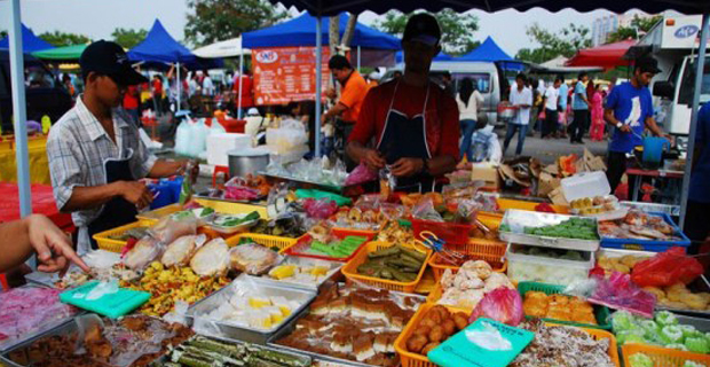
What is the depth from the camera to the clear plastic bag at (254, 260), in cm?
258.2
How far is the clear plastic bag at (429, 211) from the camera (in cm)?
299.9
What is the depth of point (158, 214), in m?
3.377
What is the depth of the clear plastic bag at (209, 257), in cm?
255.1
